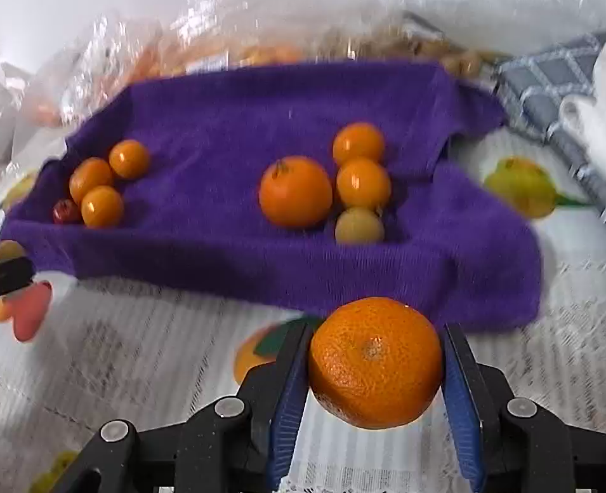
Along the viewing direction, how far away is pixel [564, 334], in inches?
6.2 inches
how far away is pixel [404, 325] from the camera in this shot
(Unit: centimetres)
10.3 centimetres
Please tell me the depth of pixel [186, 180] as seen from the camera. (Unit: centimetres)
28.7 centimetres
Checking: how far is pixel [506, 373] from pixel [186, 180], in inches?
9.8 inches
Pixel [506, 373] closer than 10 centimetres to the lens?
Nope
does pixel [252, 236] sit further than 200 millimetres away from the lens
Yep
